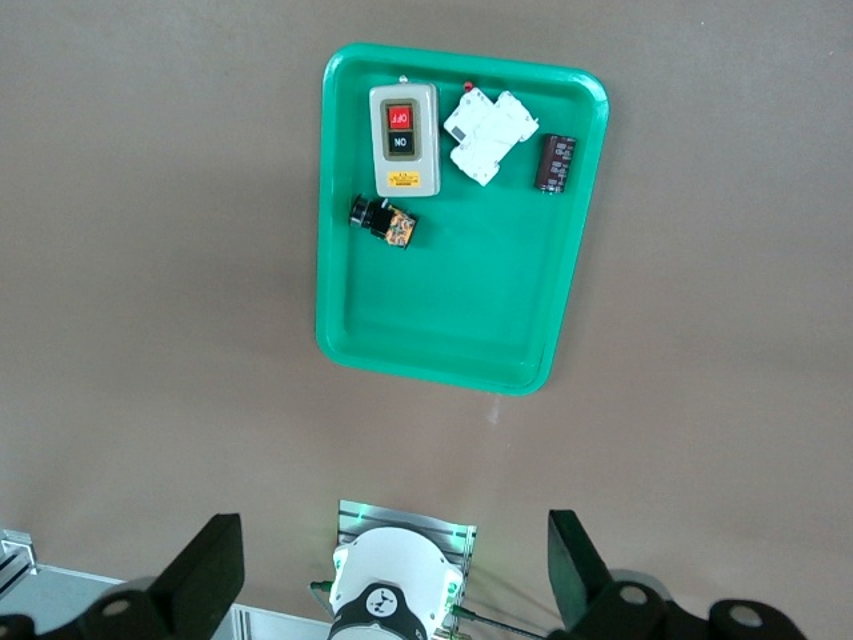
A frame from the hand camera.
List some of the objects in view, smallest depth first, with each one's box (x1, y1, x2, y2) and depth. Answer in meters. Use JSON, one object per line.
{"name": "white circuit breaker", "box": [444, 87, 538, 185], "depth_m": 0.471}
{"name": "black cylindrical capacitor", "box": [534, 135, 576, 193], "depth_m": 0.474}
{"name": "green plastic tray", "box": [316, 44, 609, 395], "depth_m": 0.571}

